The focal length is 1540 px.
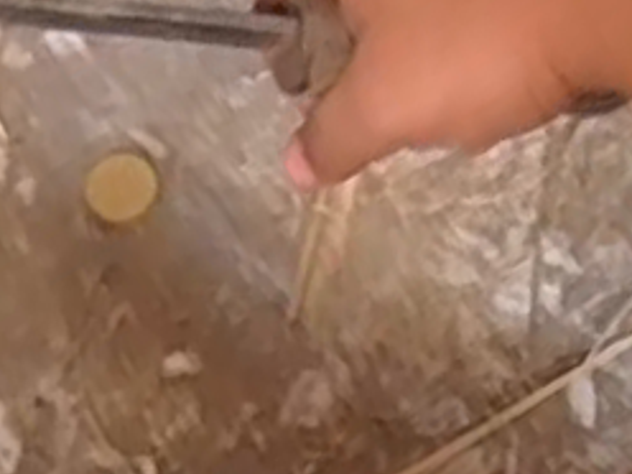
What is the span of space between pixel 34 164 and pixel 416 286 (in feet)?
0.737

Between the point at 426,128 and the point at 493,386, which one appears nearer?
the point at 426,128

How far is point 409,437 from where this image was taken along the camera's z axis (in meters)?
0.798

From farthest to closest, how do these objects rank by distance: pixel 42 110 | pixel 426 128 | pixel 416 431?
pixel 42 110 → pixel 416 431 → pixel 426 128

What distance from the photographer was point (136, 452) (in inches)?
32.04

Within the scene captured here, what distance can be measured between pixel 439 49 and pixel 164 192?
471mm

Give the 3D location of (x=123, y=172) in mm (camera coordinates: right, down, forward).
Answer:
(-106, -36, 861)

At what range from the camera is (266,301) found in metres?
0.829

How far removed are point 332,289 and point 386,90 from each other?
0.428 m

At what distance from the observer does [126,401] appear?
2.700 feet

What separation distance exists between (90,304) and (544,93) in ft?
1.617

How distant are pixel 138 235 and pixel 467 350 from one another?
7.49 inches

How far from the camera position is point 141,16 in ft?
1.320

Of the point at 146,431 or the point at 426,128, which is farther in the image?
the point at 146,431

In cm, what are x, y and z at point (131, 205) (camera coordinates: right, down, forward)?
(-10.1, -1.7, 85.6)

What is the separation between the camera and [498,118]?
0.395m

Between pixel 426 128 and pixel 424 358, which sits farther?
pixel 424 358

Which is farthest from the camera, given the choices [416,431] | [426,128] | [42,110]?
[42,110]

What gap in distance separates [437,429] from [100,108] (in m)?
0.263

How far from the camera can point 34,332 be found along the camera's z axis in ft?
2.766

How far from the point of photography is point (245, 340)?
825mm

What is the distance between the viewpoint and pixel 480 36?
1.288 ft

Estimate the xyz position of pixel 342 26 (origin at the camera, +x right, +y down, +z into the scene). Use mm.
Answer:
(7, -56, 414)
